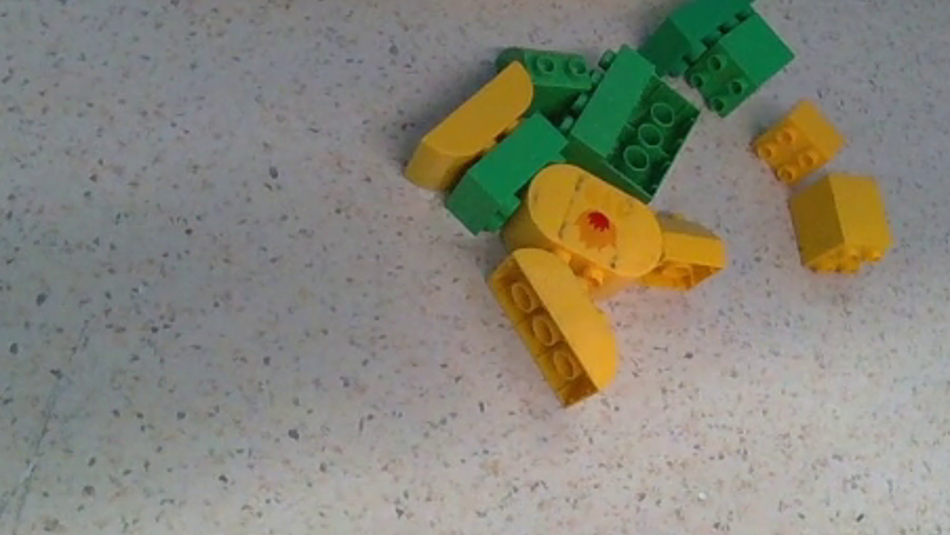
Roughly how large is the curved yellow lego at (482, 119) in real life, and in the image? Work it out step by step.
True span ≈ 6.7 cm
Edges: (415, 183), (528, 76)
Apparent span = √((528 - 415)² + (183 - 76)²) = 156 px
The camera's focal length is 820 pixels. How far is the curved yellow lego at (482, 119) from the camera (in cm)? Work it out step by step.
Distance from the camera = focal length · true span / apparent span = 820 · 6.7 / 156 = 35.2 cm
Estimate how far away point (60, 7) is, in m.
0.32
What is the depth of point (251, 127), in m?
0.33
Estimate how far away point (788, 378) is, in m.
0.39
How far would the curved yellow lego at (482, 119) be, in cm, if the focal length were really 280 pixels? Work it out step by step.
Distance from the camera = focal length · true span / apparent span = 280 · 6.7 / 156 = 12.0 cm
